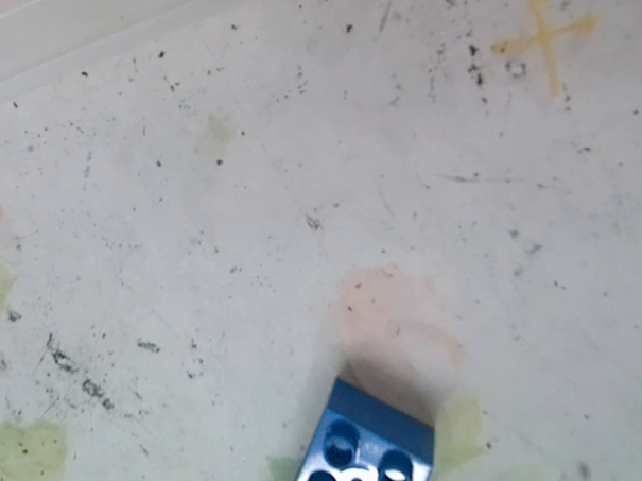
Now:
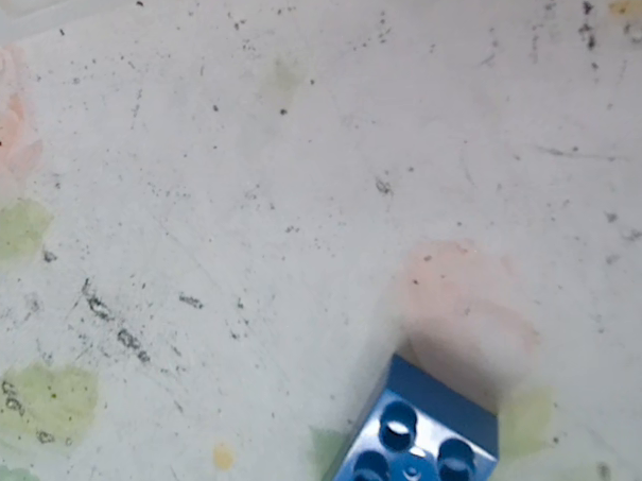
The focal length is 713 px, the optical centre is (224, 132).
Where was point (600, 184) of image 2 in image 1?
[501, 204]
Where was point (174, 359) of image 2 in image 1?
[136, 403]
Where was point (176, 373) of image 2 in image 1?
[139, 417]
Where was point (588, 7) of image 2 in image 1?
[473, 50]
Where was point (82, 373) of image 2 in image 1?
[51, 426]
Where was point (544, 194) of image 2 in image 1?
[455, 218]
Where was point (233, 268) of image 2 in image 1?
[185, 311]
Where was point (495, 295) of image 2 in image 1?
[421, 315]
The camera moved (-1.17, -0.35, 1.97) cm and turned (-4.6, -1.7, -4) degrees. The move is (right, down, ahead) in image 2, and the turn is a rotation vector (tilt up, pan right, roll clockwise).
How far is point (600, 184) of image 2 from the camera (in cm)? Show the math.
Match in image 1: (501, 204)
Lens distortion: small
Corrected for the turn = (501, 204) rotated by (4.6, 1.7, 4) degrees = (520, 167)
Disparity in x = 520 - 600 = -80 px
Pixels from centre = 520 - 224 = 296 px
Depth = (focal length · move right - pixels from centre · move ahead) / disparity = (713 · (-1.17) - 296 · 1.97) / (-80) = (-834.21 - 583.12) / (-80) = -1417.33 / (-80) = 17.7 cm
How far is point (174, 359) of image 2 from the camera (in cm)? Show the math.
Match in image 1: (136, 403)
Lens distortion: small, but non-square pixels can throw off triangulation
Depth by eye ≈ 22.7 cm
